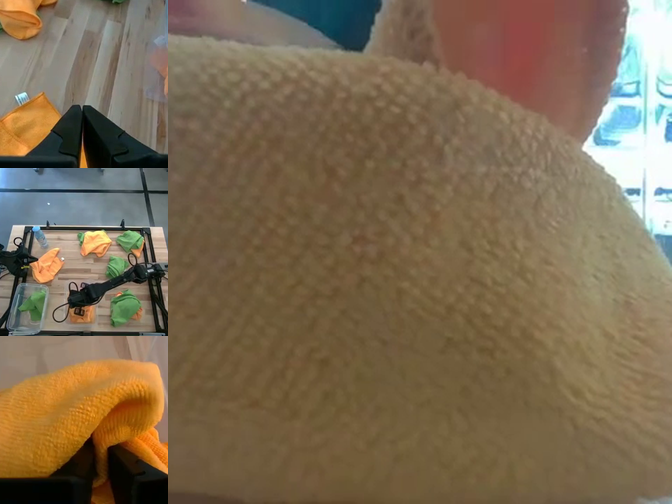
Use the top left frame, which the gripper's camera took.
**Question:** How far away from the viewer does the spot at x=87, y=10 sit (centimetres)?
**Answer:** ~50.9 cm

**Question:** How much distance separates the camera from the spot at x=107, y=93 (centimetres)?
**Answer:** ~39.7 cm

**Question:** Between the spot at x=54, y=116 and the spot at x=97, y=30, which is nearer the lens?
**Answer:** the spot at x=54, y=116

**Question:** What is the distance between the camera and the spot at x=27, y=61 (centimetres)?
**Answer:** ~40.9 cm

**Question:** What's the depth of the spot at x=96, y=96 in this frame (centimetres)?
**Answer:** ~39.1 cm

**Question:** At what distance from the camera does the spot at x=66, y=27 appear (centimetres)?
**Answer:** ~47.1 cm

